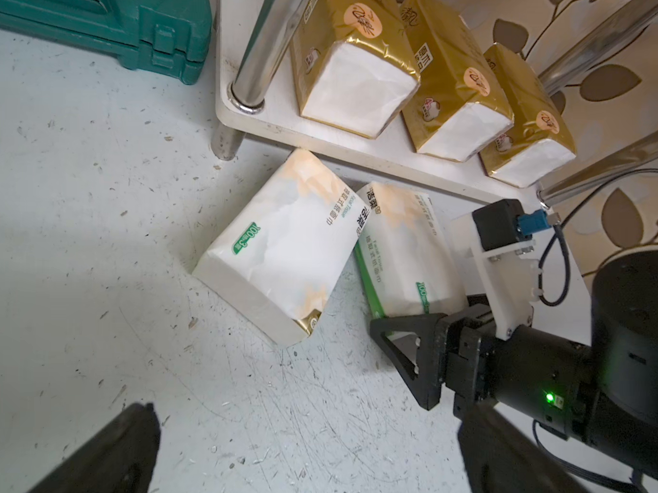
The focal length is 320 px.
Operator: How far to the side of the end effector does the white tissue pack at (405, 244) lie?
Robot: Something like 8.7 cm to the right.
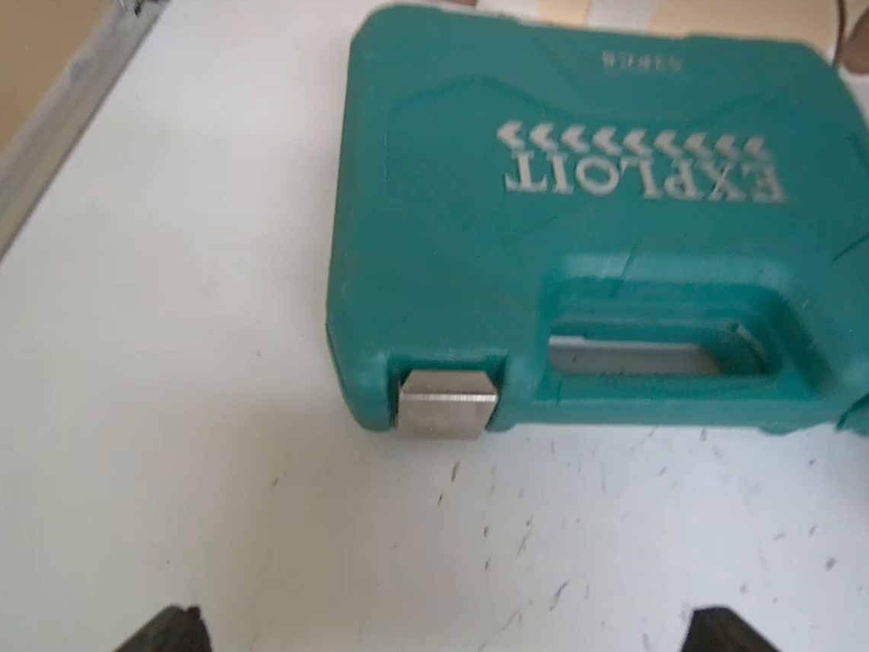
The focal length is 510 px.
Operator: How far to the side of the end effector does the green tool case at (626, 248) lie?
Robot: Something like 6.5 cm to the right.
